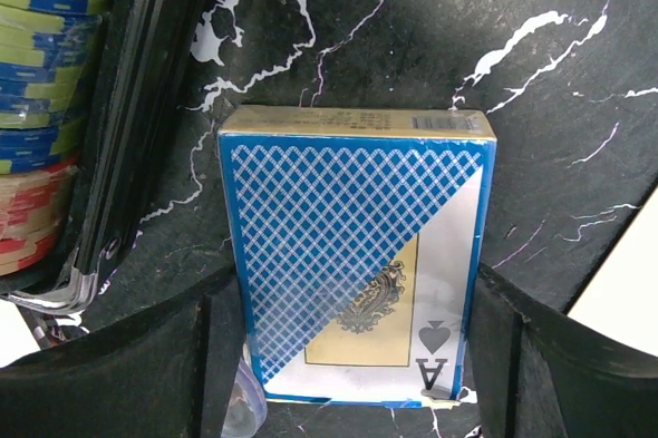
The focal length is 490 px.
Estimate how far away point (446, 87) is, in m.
0.125
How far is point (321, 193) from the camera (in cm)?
11.7
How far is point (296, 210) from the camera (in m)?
0.119
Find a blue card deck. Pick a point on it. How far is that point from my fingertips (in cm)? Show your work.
Where the fingertips would meet: at (354, 270), depth ≈ 14.9 cm
Blue card deck: at (352, 242), depth ≈ 12.3 cm
Ahead = object depth − fingertip depth = 12.3 − 14.9 = -2.6 cm
Right of the fingertips ≈ 0.1 cm
Down from the fingertips ≈ -1.0 cm
Straight-line distance = √(ahead² + right² + down²) = √((-2.6)² + 0.1² + (-1.0)²) = 2.8 cm
